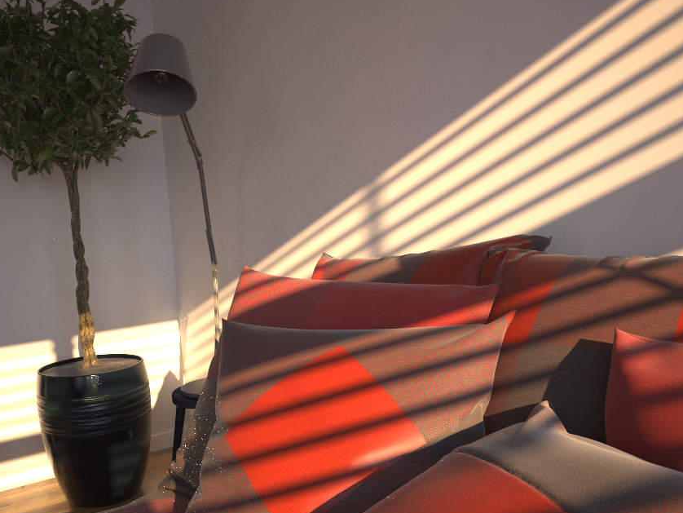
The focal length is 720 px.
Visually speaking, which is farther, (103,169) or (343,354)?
(103,169)

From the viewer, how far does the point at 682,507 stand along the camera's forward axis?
681mm

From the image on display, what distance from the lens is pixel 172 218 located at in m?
3.42

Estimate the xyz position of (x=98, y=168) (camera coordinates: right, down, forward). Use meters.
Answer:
(-1.09, -0.39, 3.23)

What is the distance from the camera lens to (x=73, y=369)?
9.19 feet

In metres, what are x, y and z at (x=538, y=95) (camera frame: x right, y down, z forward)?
(0.46, -0.38, 1.74)

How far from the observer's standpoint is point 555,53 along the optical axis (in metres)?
1.69

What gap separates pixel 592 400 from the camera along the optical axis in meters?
1.16

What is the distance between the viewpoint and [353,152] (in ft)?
7.54

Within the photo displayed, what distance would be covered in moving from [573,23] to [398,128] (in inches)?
23.8

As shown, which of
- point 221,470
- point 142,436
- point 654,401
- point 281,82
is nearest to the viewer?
point 654,401

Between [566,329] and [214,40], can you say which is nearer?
[566,329]

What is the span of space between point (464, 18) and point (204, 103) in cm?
145

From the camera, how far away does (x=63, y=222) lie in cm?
314

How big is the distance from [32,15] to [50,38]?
0.12 meters

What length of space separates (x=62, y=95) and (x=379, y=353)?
1.91 metres

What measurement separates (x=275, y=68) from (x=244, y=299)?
114 centimetres

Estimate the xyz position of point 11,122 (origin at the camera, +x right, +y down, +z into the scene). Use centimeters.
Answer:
(-115, -46, 251)

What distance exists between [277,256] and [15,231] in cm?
118

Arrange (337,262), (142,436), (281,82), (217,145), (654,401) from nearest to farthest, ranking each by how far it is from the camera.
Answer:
1. (654,401)
2. (337,262)
3. (281,82)
4. (142,436)
5. (217,145)

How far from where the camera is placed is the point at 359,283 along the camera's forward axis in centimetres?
162

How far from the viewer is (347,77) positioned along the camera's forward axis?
2.29m

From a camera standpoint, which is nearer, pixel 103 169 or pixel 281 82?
pixel 281 82
